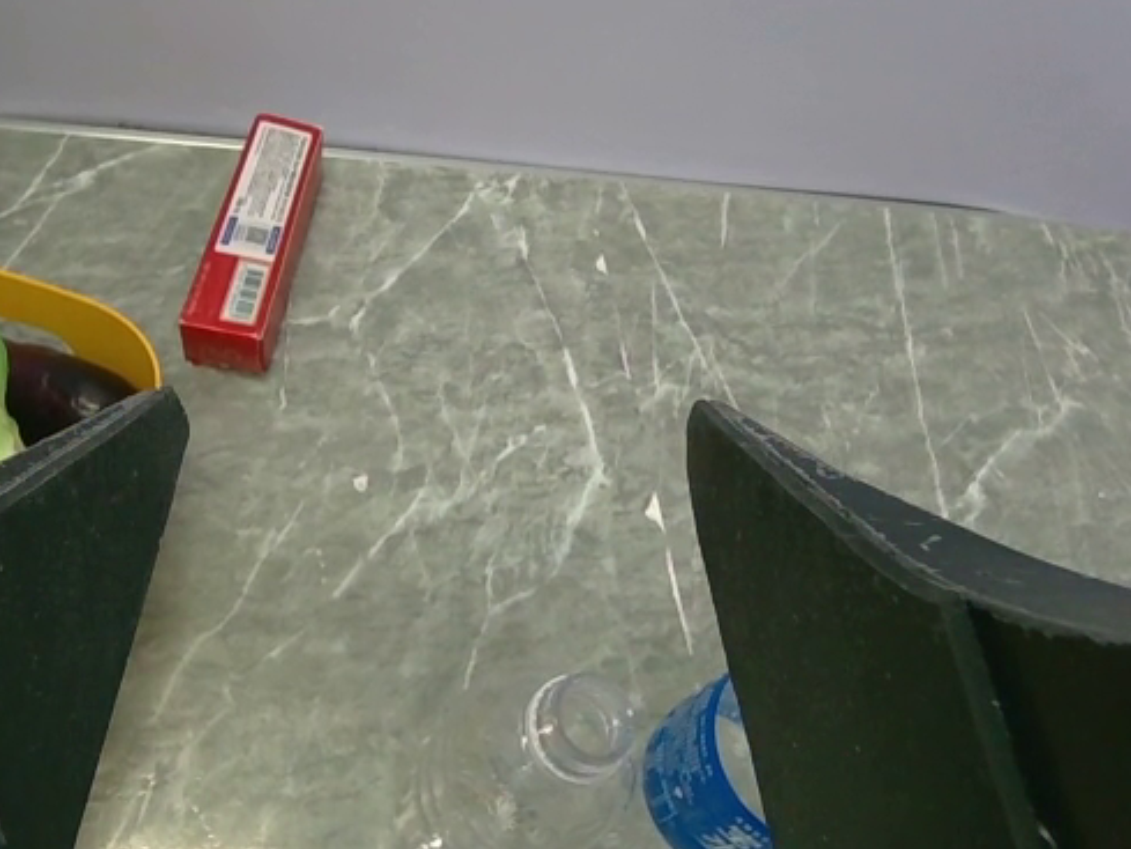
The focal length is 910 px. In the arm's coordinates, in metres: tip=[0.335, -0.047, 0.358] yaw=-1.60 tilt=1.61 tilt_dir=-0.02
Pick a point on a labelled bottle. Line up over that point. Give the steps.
Labelled bottle: at (549, 771)
Where the gripper would land: (298, 847)
Gap right in the picture ≈ 0.061 m
Gap up in the picture ≈ -0.013 m, ignoring height (the point only appears above the landing spot because of the viewpoint)
Picture right, in the arm's axes = (cos(yaw), sin(yaw)) = (cos(-1.60), sin(-1.60)) = (-0.029, -1.000)
Picture up, in the arm's axes = (-sin(yaw), cos(yaw)) = (1.000, -0.029)
Move = gap right × picture right + gap up × picture up = 0.061 × (-0.029, -1.000) + (-0.013) × (1.000, -0.029) = (-0.015, -0.061) m
Target = tip + move = (0.335, -0.047) + (-0.015, -0.061) = (0.320, -0.108) m
Distance to move = √((-0.015)² + (-0.061)²) = 0.063 m
Lined up already (within 0.02 m)? 0.063 ≥ 0.02, so no
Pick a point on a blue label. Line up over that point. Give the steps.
Blue label: at (697, 810)
Where the gripper would land: (298, 847)
Gap right in the picture ≈ 0.136 m
Gap up in the picture ≈ -0.004 m
Picture right, in the arm's axes = (cos(yaw), sin(yaw)) = (cos(-1.60), sin(-1.60)) = (-0.029, -1.000)
Picture up, in the arm's axes = (-sin(yaw), cos(yaw)) = (1.000, -0.029)
Move = gap right × picture right + gap up × picture up = 0.136 × (-0.029, -1.000) + (-0.004) × (1.000, -0.029) = (-0.008, -0.136) m
Target = tip + move = (0.335, -0.047) + (-0.008, -0.136) = (0.327, -0.183) m
Distance to move = √((-0.008)² + (-0.136)²) = 0.136 m
Lined up already (within 0.02 m)? 0.136 ≥ 0.02, so no
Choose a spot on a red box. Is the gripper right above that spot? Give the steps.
Red box: at (234, 304)
Where the gripper would land: (298, 847)
Gap right in the picture ≈ -0.077 m
Gap up in the picture ≈ 0.267 m
Picture right, in the arm's axes = (cos(yaw), sin(yaw)) = (cos(-1.60), sin(-1.60)) = (-0.029, -1.000)
Picture up, in the arm's axes = (-sin(yaw), cos(yaw)) = (1.000, -0.029)
Move = gap right × picture right + gap up × picture up = -0.077 × (-0.029, -1.000) + 0.267 × (1.000, -0.029) = (0.269, 0.069) m
Target = tip + move = (0.335, -0.047) + (0.269, 0.069) = (0.604, 0.022) m
Distance to move = √(0.269² + 0.069²) = 0.278 m
Lined up (within 0.02 m)? 0.278 ≥ 0.02, so no
